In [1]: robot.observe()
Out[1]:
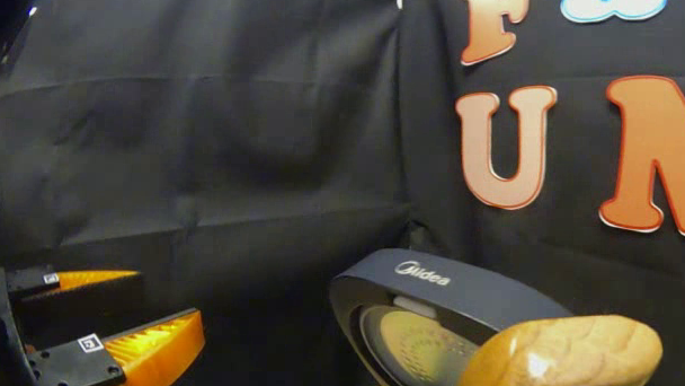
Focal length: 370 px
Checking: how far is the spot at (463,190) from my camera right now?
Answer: 31.2 in
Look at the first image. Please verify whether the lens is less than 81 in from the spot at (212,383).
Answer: Yep
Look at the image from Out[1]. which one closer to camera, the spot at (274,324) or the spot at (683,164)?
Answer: The spot at (683,164)
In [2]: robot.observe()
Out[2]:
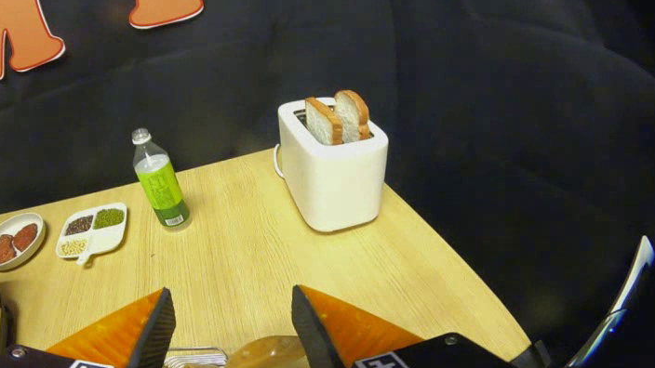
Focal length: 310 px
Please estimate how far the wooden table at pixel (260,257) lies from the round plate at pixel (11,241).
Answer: 22.0 in
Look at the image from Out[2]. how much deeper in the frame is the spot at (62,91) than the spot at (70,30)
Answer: 2.5 in
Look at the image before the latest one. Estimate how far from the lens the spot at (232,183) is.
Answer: 37.2 in
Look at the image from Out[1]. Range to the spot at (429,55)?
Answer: 33.8 in
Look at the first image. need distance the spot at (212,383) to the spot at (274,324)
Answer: 12.8 in
